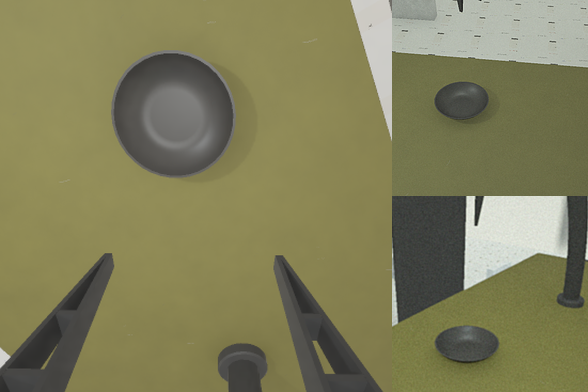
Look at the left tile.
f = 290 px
Find the distance between the bowl @ (x=173, y=113) and the camera. In centimetres, please. Leave out the unit.
36.4
The bowl @ (x=173, y=113) from pixel (x=164, y=203), distance in centimetres? Leave out the unit.
12.6
Looking at this photo, what's the depth of pixel (x=334, y=125) in centimetres? Leave out the unit.
36.4
At what distance from the camera does pixel (x=164, y=203) appear in centimetres? Leave out the unit.
41.9
Relative to the camera, is pixel (x=365, y=349) farther off than pixel (x=342, y=95)?
Yes
At what distance from the camera does pixel (x=382, y=155) appear in centimetres? Leave out the unit.
37.6
Find the distance between pixel (x=334, y=125) and pixel (x=382, y=155). In centimetres, please. Leave out the unit.
7.8
